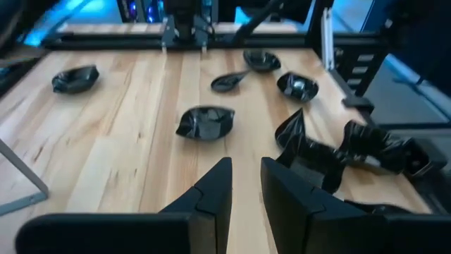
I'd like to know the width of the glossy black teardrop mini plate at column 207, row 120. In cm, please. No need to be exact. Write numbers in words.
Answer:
nine centimetres
